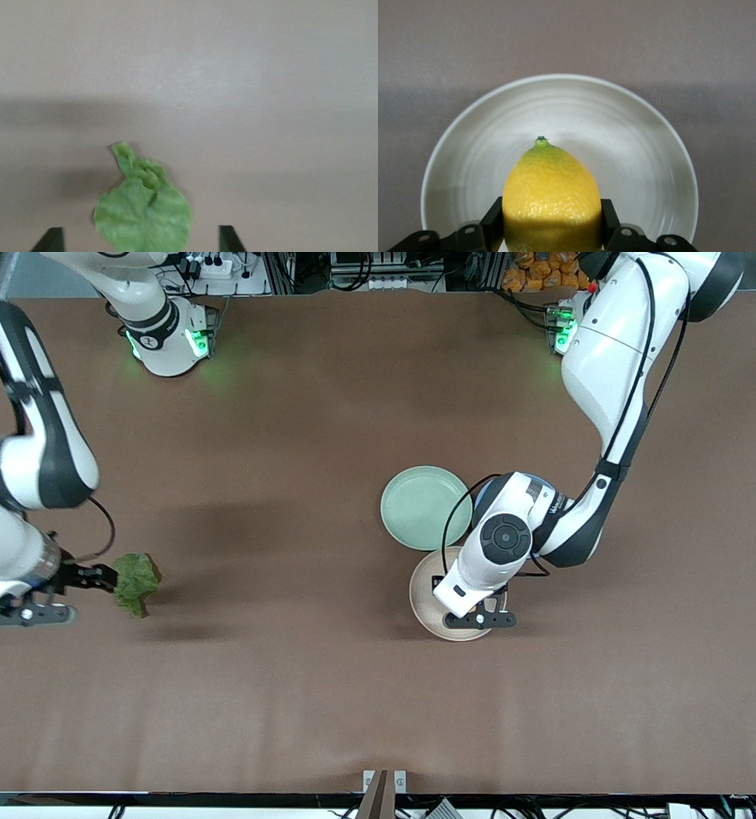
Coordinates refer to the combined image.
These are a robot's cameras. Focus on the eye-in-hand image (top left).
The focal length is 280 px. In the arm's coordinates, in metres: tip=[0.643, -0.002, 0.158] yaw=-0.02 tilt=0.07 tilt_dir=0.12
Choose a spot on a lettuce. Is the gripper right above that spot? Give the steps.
Lettuce: at (142, 214)
Where the gripper would land: (140, 168)
Error right in the image ≈ 0.002 m
Error up in the image ≈ -0.052 m
Image right, in the arm's axes = (cos(yaw), sin(yaw)) = (cos(-0.02), sin(-0.02)) = (1.000, -0.020)
Image up, in the arm's axes = (-sin(yaw), cos(yaw)) = (0.020, 1.000)
Move = error right × image right + error up × image up = 0.002 × (1.000, -0.020) + (-0.052) × (0.020, 1.000) = (0.001, -0.052) m
New position = tip + move = (0.643, -0.002) + (0.001, -0.052) = (0.644, -0.054) m
Distance to move = √(0.001² + (-0.052)²) = 0.052 m
Lined up (within 0.02 m)? 0.052 ≥ 0.02, so no
